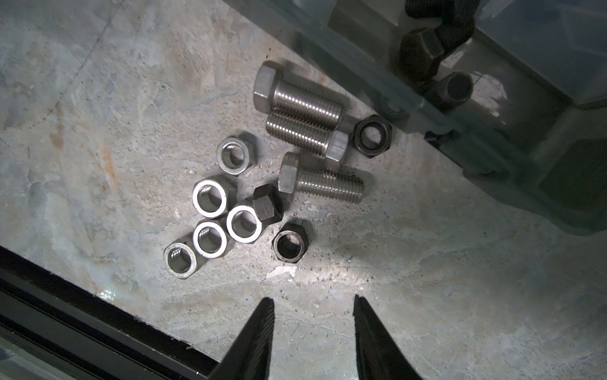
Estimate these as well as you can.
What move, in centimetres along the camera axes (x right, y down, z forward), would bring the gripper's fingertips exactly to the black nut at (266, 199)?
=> (-2.4, -4.4, 2.8)
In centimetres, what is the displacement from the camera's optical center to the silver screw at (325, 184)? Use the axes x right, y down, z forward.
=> (0.9, -0.2, 12.2)
